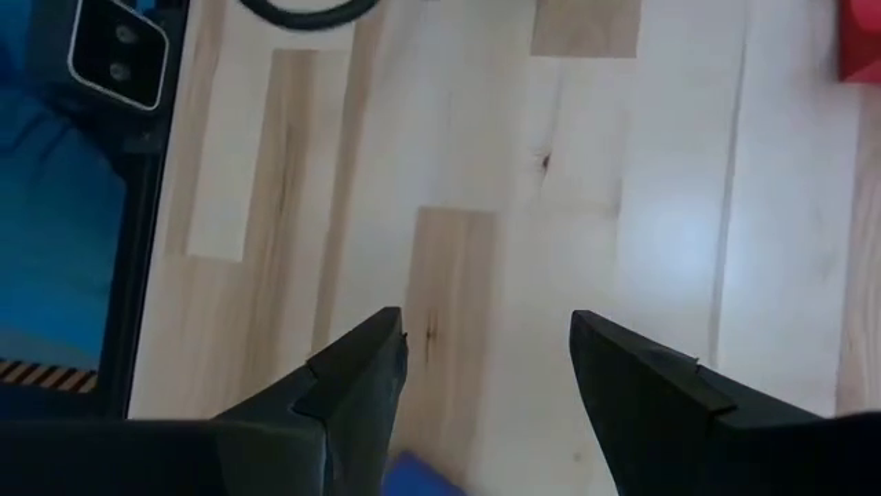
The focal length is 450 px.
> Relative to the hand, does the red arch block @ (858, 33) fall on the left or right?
Right
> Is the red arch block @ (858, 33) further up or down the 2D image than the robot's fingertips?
Up
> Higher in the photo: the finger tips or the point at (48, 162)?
The point at (48, 162)
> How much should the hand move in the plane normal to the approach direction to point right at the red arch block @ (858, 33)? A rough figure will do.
Right: 15 cm; up: 7 cm
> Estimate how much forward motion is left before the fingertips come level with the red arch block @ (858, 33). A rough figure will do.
9 cm
